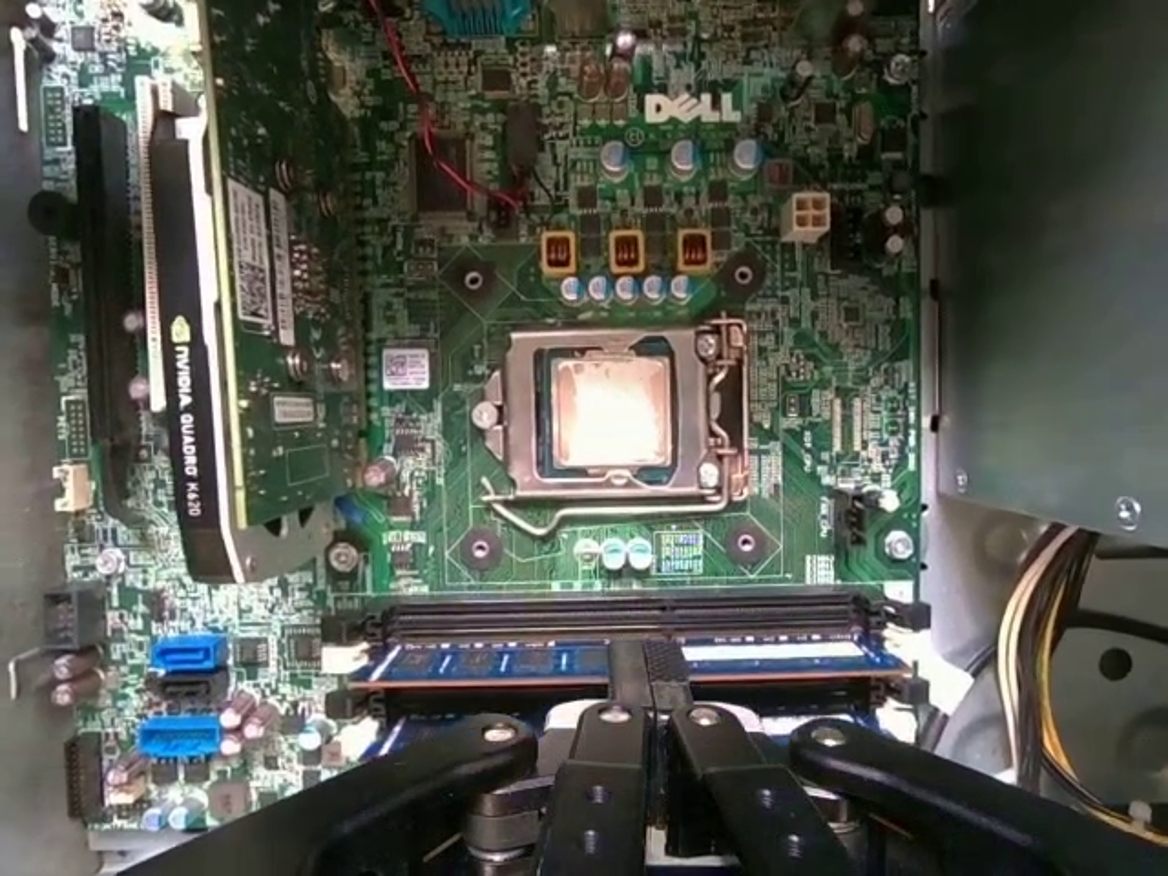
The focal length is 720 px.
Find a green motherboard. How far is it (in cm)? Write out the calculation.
Position in the image: (566, 272)
Edge pixels: (61, 414), (919, 408)
Apparent span = √((919 - 61)² + (414 - 408)²) = 858 px
True span ≈ 24.4 cm
Distance = focal length × true span / apparent span = 720 × 24.4 / 858 = 20.5 cm
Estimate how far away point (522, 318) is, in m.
0.201
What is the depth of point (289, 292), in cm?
15.3
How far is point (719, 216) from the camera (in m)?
0.199
